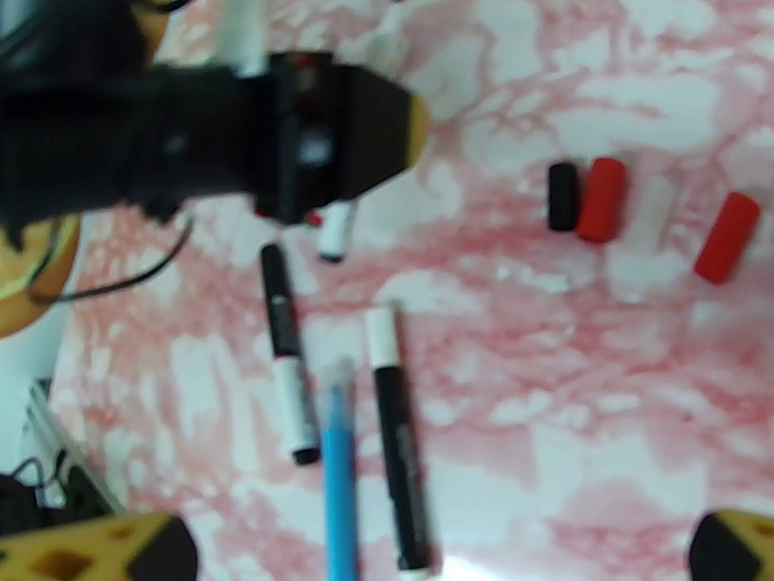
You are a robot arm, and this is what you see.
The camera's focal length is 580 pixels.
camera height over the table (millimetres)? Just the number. 245
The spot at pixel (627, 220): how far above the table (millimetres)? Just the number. 0
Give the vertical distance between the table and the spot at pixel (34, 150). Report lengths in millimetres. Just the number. 203
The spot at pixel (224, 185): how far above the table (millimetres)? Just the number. 125
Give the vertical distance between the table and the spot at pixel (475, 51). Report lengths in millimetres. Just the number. 0
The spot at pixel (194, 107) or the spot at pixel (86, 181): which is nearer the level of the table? spot at pixel (194, 107)
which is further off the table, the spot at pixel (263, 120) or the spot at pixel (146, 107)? spot at pixel (146, 107)
